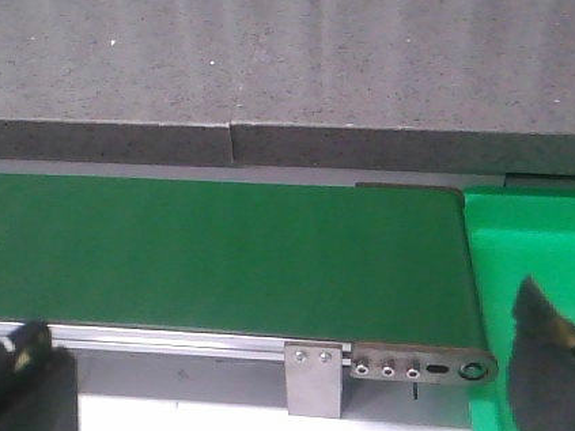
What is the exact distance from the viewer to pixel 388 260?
17.48 inches

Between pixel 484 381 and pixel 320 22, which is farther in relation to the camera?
pixel 320 22

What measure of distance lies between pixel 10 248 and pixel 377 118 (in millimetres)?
292

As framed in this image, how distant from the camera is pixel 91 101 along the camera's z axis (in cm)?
57.1

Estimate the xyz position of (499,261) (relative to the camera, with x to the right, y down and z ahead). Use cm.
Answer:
(16.9, 3.6, 54.2)

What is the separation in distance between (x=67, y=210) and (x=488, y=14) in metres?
0.48

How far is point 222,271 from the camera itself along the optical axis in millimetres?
438

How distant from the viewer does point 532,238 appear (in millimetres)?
562

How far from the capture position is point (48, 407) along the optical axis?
0.11 meters

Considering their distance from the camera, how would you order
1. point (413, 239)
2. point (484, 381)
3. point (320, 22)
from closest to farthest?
1. point (484, 381)
2. point (413, 239)
3. point (320, 22)

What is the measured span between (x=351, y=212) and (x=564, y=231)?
0.665 feet

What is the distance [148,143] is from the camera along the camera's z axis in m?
0.55

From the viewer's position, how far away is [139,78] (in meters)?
0.60

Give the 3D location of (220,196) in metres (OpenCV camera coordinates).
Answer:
(-0.050, -0.014, 0.497)

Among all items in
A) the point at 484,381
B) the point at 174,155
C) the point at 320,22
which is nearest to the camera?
the point at 484,381

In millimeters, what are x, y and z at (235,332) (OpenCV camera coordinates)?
(-31, 69, 398)

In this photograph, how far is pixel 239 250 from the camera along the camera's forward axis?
45.3 centimetres

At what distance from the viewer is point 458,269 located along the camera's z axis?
0.44 meters

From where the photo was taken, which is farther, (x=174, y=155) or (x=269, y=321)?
(x=174, y=155)

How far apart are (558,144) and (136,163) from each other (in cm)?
33.9

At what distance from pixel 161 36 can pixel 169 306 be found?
0.36 metres

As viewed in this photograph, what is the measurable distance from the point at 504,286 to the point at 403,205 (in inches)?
4.27
